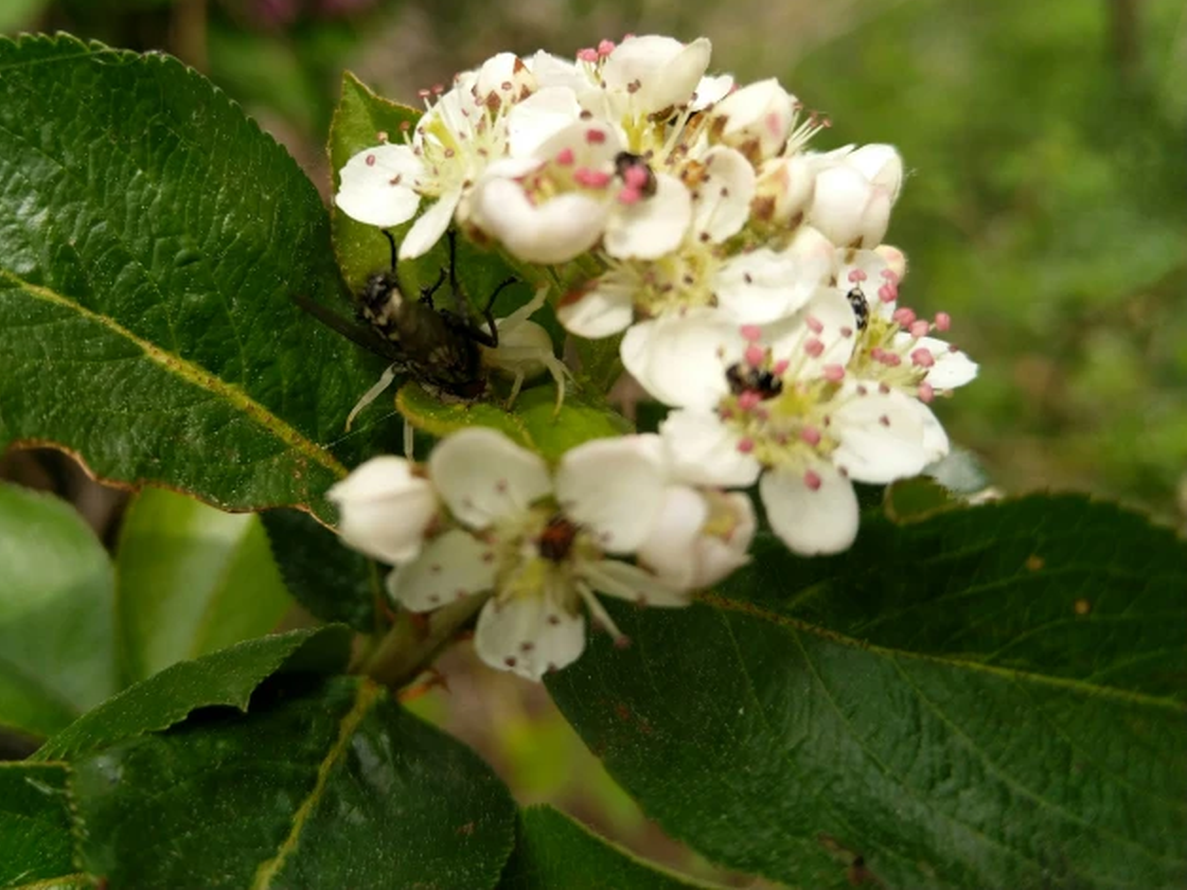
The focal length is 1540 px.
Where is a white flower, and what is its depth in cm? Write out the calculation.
Pixel: (546, 542)
Opposite edges: (390, 587), (697, 497)
Size in pixels = √((697 - 390)² + (587 - 497)²) = 320 px
Real size ≈ 1.5 cm
Distance from the camera = focal length × real size / size in pixels = 1540 × 1.5 / 320 = 7.2 cm
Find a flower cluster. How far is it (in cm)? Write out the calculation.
Pixel: (680, 303)
Opposite edges: (538, 53), (805, 553)
Size in pixels = √((805 - 538)² + (553 - 53)²) = 567 px
Real size ≈ 2.8 cm
Distance from the camera = focal length × real size / size in pixels = 1540 × 2.8 / 567 = 7.6 cm
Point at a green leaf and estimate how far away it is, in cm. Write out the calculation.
Pixel: (197, 690)
Opposite edges: (38, 750), (349, 633)
Size in pixels = √((349 - 38)² + (750 - 633)²) = 332 px
Real size ≈ 1.6 cm
Distance from the camera = focal length × real size / size in pixels = 1540 × 1.6 / 332 = 7.4 cm
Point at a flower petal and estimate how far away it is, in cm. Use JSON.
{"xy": [538, 222], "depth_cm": 7.3}
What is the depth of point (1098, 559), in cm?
7.4
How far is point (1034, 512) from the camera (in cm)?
7.5
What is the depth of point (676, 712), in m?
0.078
